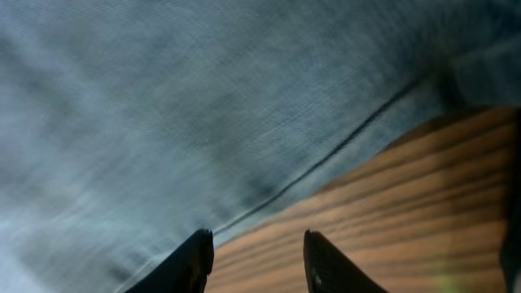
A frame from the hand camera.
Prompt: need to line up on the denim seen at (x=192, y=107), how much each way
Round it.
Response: 2cm to the left, 5cm up

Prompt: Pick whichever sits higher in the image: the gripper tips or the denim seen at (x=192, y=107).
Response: the denim seen at (x=192, y=107)

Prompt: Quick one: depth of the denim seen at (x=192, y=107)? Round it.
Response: about 9cm

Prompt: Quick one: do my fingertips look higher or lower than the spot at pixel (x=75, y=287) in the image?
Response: higher

